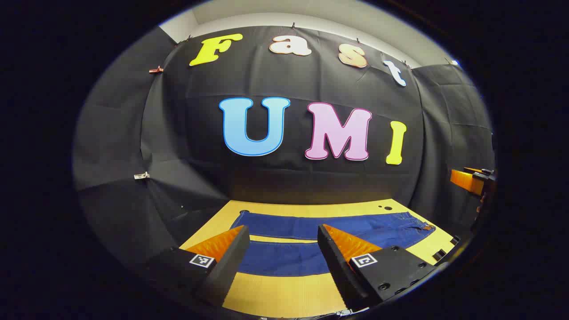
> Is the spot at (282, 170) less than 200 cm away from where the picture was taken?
Yes
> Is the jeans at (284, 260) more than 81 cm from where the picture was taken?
No
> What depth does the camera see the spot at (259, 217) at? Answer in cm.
63.4 cm
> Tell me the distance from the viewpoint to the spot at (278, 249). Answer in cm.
39.8 cm
